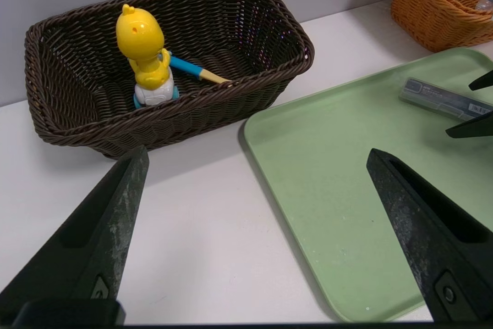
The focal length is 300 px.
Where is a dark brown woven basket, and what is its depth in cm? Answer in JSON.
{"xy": [238, 36], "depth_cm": 44.4}
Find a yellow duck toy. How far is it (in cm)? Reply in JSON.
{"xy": [139, 34], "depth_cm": 31.1}
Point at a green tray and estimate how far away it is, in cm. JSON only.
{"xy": [313, 136], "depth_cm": 37.7}
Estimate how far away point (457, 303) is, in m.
0.072
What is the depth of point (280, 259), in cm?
30.3
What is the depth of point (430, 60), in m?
0.433
